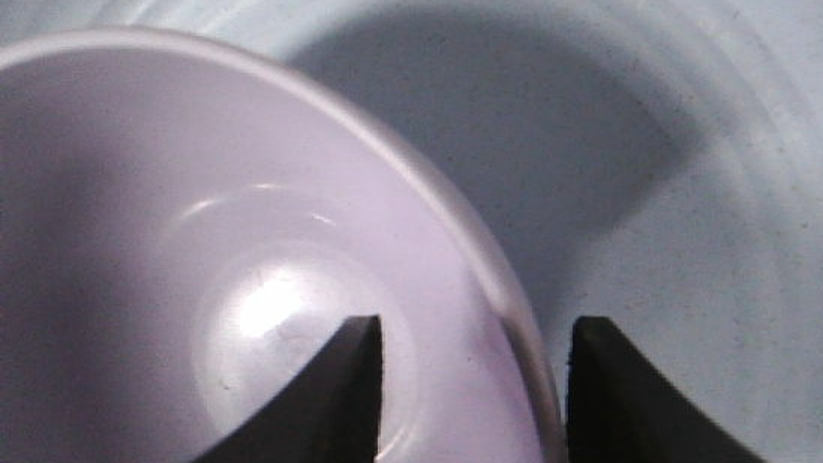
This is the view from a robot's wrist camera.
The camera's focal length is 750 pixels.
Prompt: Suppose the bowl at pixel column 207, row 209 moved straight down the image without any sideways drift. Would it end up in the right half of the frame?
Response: no

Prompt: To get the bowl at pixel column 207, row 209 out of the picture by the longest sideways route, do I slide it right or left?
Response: right

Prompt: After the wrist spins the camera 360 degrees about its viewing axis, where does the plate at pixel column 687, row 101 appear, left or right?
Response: right

